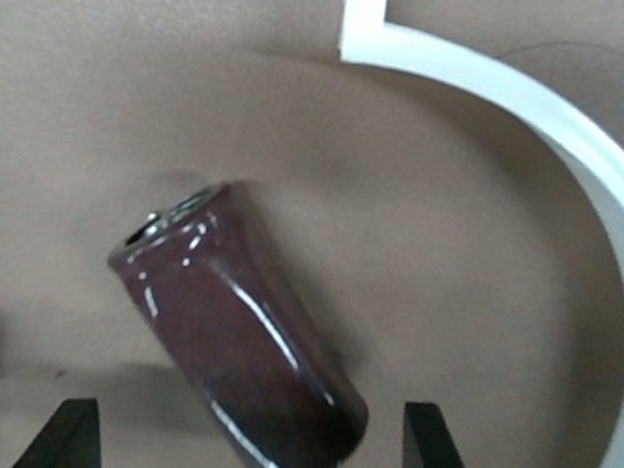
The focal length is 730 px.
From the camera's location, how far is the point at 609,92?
0.158 meters

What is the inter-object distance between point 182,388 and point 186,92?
0.071 meters

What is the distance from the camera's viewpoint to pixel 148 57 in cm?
15.5

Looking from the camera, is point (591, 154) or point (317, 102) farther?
point (317, 102)

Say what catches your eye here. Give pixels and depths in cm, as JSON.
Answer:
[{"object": "electrolytic capacitor", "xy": [240, 337], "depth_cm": 14.6}]

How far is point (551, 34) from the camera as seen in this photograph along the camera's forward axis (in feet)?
0.508

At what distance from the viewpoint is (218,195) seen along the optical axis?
14.6cm

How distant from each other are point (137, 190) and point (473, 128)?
0.250 ft

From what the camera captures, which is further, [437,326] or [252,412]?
[437,326]

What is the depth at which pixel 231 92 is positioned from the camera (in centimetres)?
15.7

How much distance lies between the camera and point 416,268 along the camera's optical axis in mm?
169

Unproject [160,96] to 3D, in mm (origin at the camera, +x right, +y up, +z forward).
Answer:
(-33, 30, 157)

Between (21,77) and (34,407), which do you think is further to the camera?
(34,407)

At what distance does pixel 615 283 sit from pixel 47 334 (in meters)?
0.134

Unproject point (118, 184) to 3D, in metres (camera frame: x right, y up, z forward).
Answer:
(-0.044, 0.011, 0.163)

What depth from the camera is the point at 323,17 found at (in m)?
0.153

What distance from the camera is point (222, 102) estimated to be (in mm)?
158

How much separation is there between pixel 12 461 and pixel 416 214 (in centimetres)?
11.7
